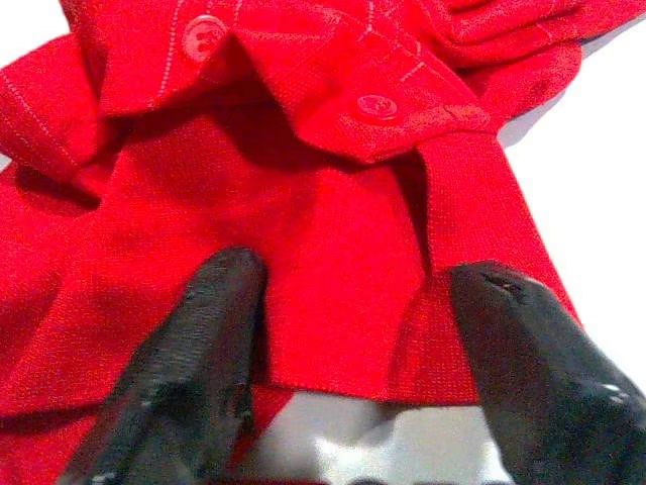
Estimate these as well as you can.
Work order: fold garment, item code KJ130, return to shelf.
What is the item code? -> The item code is KJ130.
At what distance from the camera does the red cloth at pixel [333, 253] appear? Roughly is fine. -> 10 cm
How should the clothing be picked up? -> Pinch a fold gently and lift slowly.
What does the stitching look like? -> It runs in pale, dashed-looking lines across the fabric.
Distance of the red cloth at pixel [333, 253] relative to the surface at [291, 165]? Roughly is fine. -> 3 cm
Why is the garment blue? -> It isn't blue; it's red.
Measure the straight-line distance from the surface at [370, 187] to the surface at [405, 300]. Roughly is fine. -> 3 cm
